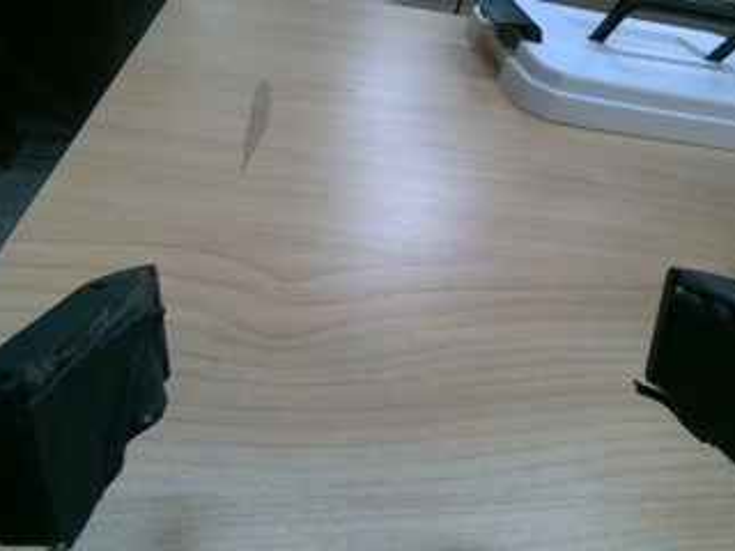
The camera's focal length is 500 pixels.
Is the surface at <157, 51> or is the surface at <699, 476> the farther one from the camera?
surface at <157, 51>
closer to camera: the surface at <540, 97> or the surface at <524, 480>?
surface at <524, 480>
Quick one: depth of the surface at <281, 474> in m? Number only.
0.119
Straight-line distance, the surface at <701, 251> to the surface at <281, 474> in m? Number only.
0.213
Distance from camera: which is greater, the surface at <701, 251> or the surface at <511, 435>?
surface at <701, 251>
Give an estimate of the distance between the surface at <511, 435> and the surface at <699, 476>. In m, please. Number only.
0.055
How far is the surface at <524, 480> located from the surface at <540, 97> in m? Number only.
0.242
